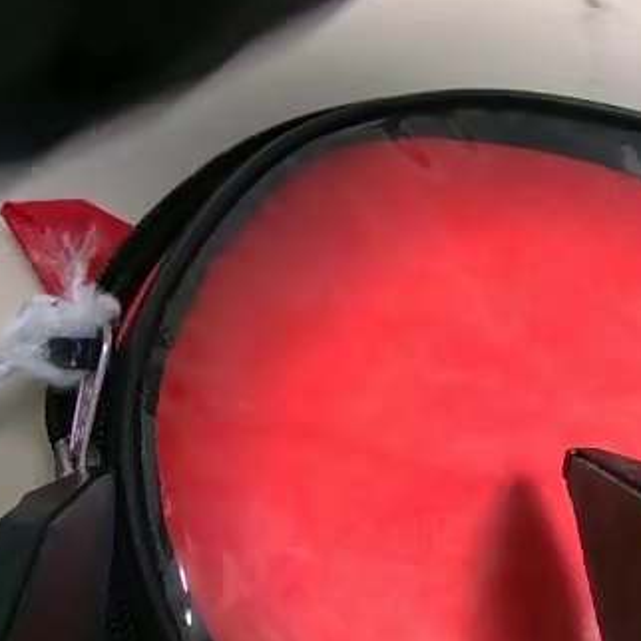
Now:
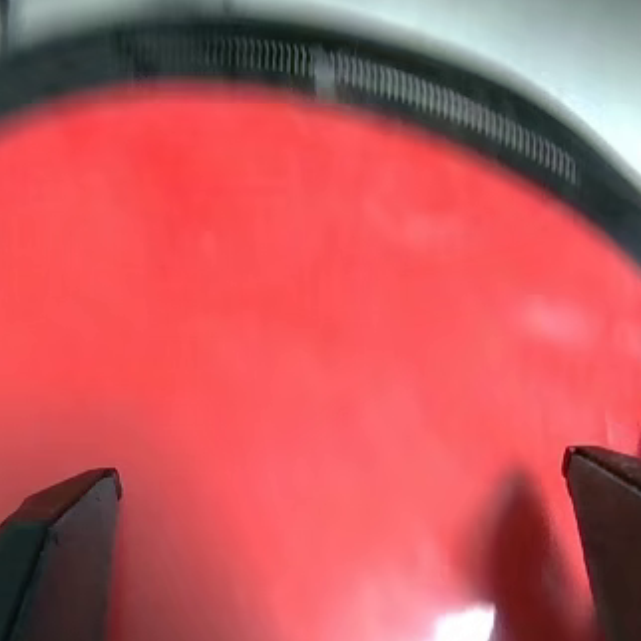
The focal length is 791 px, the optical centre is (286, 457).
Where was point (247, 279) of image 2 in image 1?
[582, 255]
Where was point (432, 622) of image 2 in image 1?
out of view
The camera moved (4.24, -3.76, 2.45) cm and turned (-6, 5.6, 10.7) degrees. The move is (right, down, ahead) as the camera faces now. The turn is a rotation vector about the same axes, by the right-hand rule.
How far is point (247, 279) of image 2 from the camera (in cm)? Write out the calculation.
Match in image 1: (582, 255)
Lens distortion: small
Corrected for the turn = (582, 255) rotated by (6, -5.6, -10.7) degrees = (456, 126)
Shift in x = 456 - 247 = 209 px
Pixels from centre = 456 - 286 = 170 px
Depth = (focal length × move right - pixels from centre × move ahead) / shift = (791 × 4.24 - 170 × 2.45) / 209 = (3353.84 - 416.5) / 209 = 2937.34 / 209 = 14.1 cm
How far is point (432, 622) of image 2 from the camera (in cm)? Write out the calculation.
Match in image 1: out of view, so can't triangulate
Estimated depth ≈ 12.4 cm
